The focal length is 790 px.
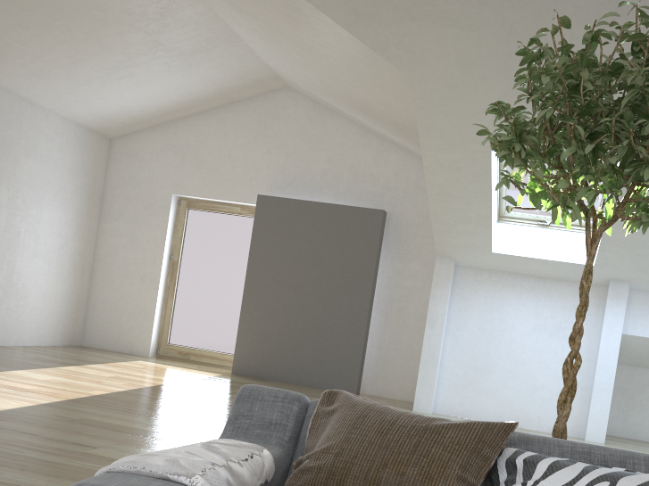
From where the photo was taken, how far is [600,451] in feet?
6.57

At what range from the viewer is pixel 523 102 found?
19.8 feet

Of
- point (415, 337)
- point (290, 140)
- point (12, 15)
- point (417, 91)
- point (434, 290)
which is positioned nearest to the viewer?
point (417, 91)

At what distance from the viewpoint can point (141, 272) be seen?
1065 cm

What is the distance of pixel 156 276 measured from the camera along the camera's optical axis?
10580mm

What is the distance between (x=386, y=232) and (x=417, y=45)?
4223mm

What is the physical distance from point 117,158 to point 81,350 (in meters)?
2.59

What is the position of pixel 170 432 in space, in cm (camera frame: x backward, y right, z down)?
(-518, -101, 124)

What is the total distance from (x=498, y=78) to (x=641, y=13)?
347 cm

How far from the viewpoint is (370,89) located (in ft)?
24.5

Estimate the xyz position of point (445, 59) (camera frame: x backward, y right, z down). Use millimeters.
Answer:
(-5849, 879, -1313)

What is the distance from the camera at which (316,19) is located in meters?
6.06

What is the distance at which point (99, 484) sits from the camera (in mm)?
1509

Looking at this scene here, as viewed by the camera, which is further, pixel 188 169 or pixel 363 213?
pixel 188 169

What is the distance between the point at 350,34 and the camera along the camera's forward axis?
232 inches

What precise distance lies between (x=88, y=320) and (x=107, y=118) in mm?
2647

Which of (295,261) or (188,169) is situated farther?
(188,169)

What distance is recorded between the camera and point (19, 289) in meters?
9.46

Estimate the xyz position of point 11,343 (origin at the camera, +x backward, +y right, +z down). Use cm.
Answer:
(-940, -361, 118)

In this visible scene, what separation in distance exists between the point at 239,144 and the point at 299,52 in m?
2.95

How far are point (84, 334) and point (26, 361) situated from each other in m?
2.72

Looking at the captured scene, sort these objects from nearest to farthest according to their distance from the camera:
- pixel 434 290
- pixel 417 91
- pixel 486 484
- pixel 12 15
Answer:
1. pixel 486 484
2. pixel 417 91
3. pixel 12 15
4. pixel 434 290

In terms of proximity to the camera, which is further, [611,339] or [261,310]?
[261,310]
